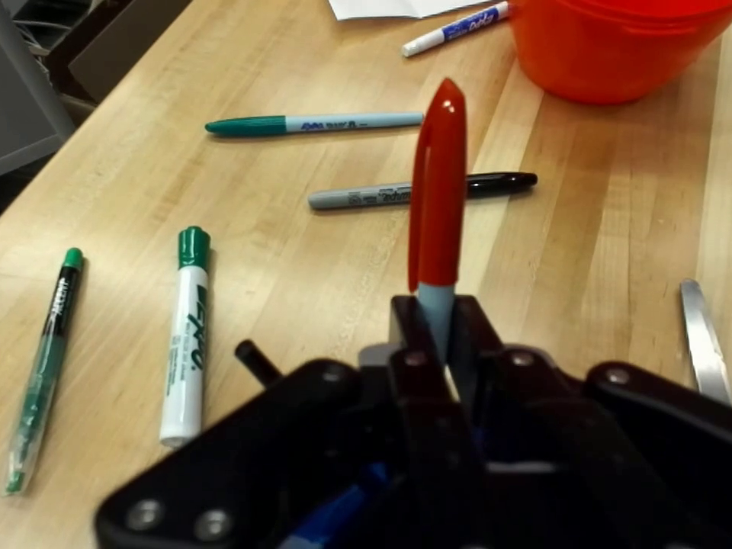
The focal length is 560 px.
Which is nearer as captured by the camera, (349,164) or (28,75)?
(349,164)

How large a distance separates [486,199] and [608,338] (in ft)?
0.346

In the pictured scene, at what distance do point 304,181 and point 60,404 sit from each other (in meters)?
0.187

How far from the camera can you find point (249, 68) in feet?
1.330

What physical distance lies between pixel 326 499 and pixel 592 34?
30.4cm

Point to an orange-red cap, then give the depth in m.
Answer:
(438,182), 0.145 m

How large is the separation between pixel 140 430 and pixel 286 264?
0.117 meters

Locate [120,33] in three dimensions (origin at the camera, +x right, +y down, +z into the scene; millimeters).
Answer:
(-684, -672, 1524)

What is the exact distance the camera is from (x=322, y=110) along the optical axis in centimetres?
38.2

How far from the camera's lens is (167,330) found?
0.296 metres

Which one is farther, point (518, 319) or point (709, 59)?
point (709, 59)

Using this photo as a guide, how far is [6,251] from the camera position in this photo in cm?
32.1

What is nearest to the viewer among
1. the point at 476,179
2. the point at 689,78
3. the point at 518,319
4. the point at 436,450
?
the point at 436,450

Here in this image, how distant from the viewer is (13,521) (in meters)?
0.246

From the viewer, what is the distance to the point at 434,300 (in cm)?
15.7

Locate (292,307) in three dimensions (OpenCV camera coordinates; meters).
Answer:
(-0.041, 0.018, 0.305)

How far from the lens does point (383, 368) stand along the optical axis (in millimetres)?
132

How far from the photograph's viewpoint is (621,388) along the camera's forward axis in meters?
0.118
